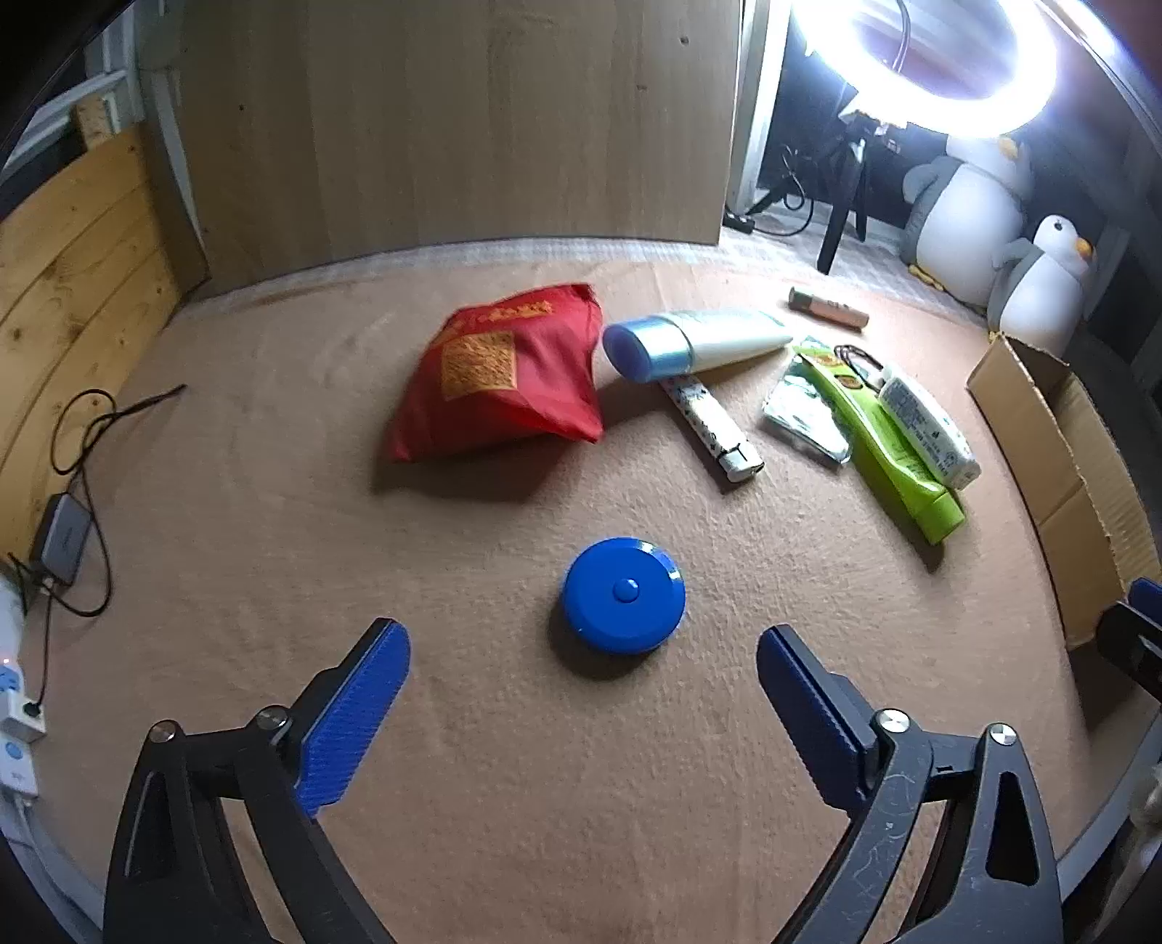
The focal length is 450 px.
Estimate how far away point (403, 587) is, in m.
0.188
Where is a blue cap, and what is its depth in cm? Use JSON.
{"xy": [623, 595], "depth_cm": 17.6}
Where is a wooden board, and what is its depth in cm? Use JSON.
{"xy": [369, 152], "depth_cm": 28.1}
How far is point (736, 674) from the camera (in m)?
0.171
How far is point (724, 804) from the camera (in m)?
0.141
